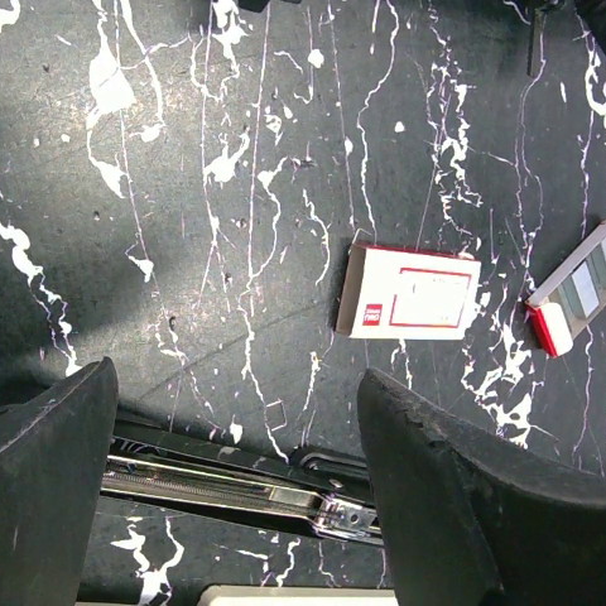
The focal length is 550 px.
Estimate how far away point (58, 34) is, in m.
0.17
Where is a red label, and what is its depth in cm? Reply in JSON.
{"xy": [371, 316], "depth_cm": 23.5}
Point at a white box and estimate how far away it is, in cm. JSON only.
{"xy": [409, 293], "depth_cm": 24.1}
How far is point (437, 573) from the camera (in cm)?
8.7
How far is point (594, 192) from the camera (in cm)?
29.3
